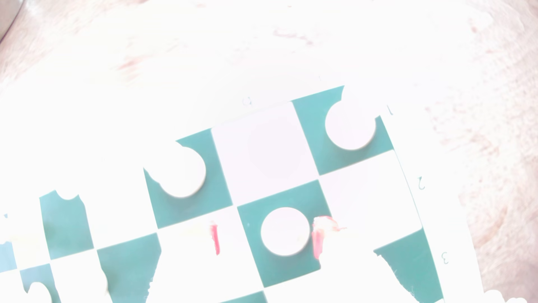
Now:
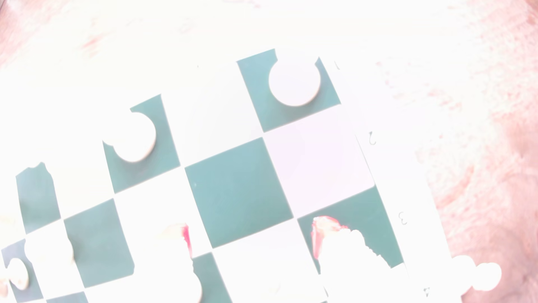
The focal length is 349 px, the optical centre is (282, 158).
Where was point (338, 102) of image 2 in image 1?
[391, 147]
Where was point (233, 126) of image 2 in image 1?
[289, 167]
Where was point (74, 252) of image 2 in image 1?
[108, 284]
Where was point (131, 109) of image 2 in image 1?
[177, 142]
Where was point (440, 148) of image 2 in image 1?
[480, 192]
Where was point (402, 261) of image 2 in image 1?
[441, 297]
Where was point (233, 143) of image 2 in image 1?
[288, 184]
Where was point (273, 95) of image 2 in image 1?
[329, 137]
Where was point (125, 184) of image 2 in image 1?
[170, 220]
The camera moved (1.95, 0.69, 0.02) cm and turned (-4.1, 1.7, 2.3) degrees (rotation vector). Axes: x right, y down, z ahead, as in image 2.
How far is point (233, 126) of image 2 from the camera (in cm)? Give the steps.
Same point in image 1: (289, 167)
Lens distortion: small
Corrected for the turn = (289, 167) rotated by (4.1, -1.7, -2.3) degrees = (278, 142)
Parallax in x = 278 - 233 = 45 px
Pixels from centre = 278 - 282 = -4 px
Depth = (focal length · move right - pixels from centre · move ahead) / parallax = (349 · 1.95 - (-4) · 0.02) / 45 = (680.55 - (-0.08)) / 45 = 680.63 / 45 = 15.1 cm
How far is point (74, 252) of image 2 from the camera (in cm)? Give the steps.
Same point in image 1: (108, 284)
Lens distortion: too large to triangulate
Depth ≈ 13.7 cm
